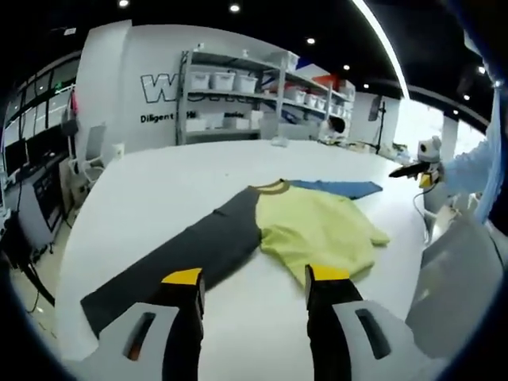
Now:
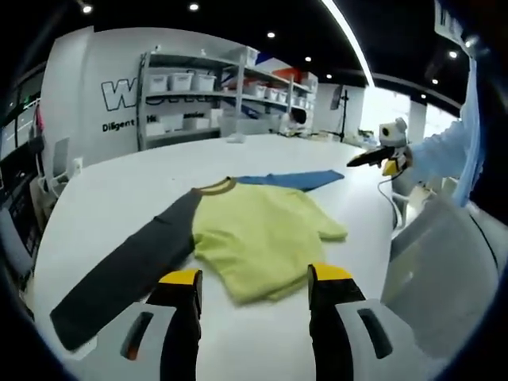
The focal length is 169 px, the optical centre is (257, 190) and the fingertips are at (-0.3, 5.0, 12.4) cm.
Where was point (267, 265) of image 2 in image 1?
[330, 262]
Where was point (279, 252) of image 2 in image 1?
[338, 251]
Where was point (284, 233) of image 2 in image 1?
[339, 235]
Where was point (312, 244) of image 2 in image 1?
[364, 246]
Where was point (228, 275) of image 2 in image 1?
[295, 268]
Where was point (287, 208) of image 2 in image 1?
[340, 213]
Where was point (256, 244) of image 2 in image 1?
[317, 242]
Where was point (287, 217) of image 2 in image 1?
[341, 221]
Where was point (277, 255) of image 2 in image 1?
[336, 254]
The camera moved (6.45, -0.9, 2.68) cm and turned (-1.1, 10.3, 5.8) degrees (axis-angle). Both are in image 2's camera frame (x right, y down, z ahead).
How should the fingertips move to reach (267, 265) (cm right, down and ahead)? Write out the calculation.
Same point in image 1: (330, 262)
Lens distortion: too large to triangulate
Depth by eye: about 20.6 cm
Right of the camera: about 1.3 cm
Down from the camera: about 9.9 cm
From the fingertips = (right, down, depth) - fingertips = (1.3, 9.9, 20.6) - (-0.3, 5.0, 12.4) = (1.6, 4.9, 8.2) cm
Would the fingertips close on that exact spot? no
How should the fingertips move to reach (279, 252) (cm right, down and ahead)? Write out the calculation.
Same point in image 1: (338, 251)
Lens distortion: too large to triangulate
Depth by eye: about 24.1 cm
Right of the camera: about 3.4 cm
Down from the camera: about 9.3 cm
From the fingertips = (right, down, depth) - fingertips = (3.4, 9.3, 24.1) - (-0.3, 5.0, 12.4) = (3.7, 4.3, 11.7) cm
Would the fingertips close on that exact spot? no
